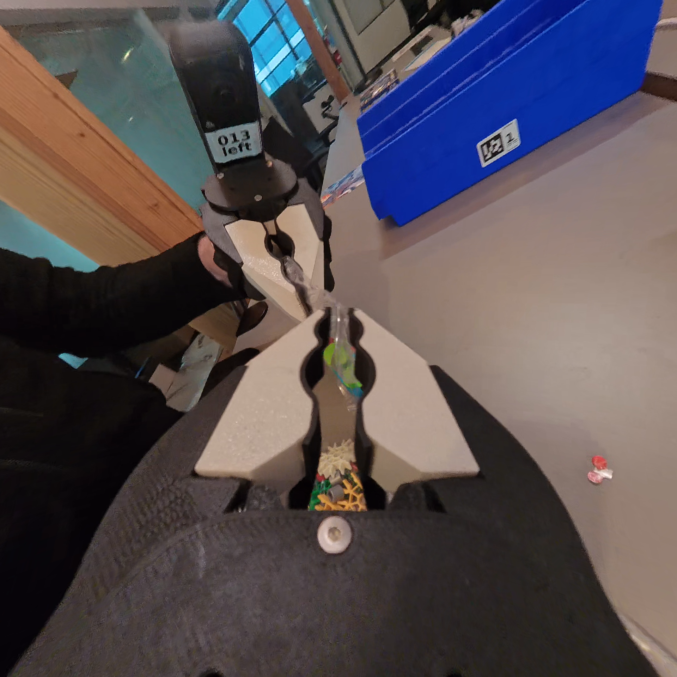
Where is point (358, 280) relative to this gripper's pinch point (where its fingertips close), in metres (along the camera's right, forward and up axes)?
(0.026, 0.233, 0.064)

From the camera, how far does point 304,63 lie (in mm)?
4688

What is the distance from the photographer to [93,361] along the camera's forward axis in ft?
6.00

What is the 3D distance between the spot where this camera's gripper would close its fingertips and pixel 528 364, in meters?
0.15

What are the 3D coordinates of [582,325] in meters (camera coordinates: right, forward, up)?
(0.168, 0.196, 0.009)

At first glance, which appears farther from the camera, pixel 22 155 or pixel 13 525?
pixel 22 155

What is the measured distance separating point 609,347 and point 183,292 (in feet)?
1.35

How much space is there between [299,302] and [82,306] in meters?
0.35

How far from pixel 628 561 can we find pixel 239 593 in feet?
0.60

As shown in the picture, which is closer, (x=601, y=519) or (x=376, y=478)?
(x=376, y=478)

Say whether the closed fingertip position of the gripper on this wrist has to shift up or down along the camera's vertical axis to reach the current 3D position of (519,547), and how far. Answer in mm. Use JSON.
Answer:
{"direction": "down", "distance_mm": 53}

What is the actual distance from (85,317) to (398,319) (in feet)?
1.30

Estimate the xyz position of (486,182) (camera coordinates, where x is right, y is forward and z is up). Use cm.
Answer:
(18.0, 34.6, 19.1)

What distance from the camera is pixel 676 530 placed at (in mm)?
127

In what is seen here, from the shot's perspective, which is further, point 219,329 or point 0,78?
point 219,329

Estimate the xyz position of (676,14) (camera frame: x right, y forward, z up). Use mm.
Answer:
(378, 317, 362)

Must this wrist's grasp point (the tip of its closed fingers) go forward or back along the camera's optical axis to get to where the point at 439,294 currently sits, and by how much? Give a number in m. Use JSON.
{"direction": "forward", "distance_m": 0.136}

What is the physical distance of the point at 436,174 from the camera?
34.3 cm

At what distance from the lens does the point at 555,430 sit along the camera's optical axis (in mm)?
172

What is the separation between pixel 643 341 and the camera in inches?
6.76

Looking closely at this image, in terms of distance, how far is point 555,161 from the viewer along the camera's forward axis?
29.9cm

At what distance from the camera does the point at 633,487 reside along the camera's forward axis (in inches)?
5.57

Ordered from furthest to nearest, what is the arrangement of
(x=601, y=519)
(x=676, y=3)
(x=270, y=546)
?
(x=676, y=3), (x=601, y=519), (x=270, y=546)

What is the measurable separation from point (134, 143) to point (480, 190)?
3384 mm

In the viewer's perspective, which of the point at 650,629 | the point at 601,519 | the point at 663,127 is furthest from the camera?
the point at 663,127

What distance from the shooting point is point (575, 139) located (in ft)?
0.98

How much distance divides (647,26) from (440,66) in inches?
9.48
